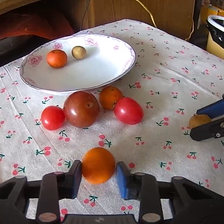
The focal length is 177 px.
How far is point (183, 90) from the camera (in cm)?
23.9
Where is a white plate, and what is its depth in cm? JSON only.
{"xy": [98, 73], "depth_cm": 26.5}
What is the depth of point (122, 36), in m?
0.362
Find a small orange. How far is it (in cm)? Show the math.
Location: (98, 165)
Endpoints: (98, 147), (99, 184)
Size in the image = sqrt((99 - 98)^2 + (184 - 147)^2) = 37 px
True size: about 3.1 cm
Distance from the camera = focal length * true size / size in the image = 177 * 3.1 / 37 = 14.8 cm
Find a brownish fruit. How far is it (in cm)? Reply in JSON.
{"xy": [198, 120], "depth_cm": 17.9}
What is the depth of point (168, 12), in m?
0.464
